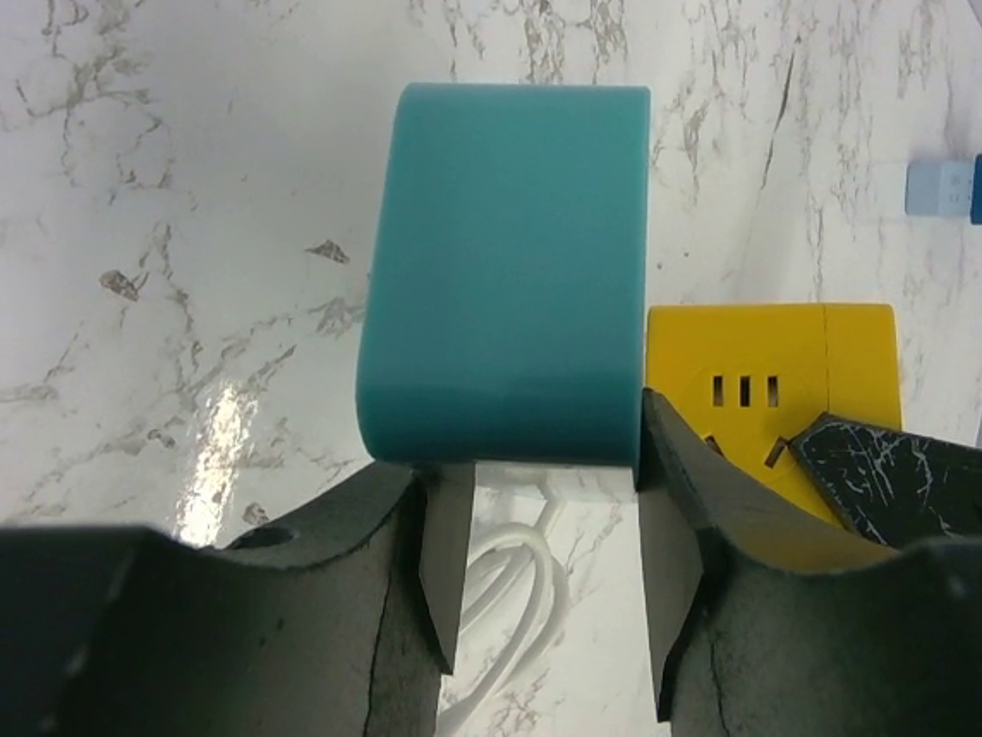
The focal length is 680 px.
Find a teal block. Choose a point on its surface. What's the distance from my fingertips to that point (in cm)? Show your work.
Where the fingertips would meet: at (551, 411), depth ≈ 14.9 cm
Teal block: at (502, 346), depth ≈ 8.6 cm
Forward = object depth − fingertip depth = 8.6 − 14.9 = -6.3 cm
Right of the fingertips ≈ -0.6 cm
Down from the fingertips ≈ -1.6 cm
Straight-line distance = √(forward² + right² + down²) = √((-6.3)² + (-0.6)² + (-1.6)²) = 6.5 cm
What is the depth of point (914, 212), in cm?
54.1
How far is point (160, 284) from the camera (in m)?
0.197
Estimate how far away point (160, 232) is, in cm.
19.5
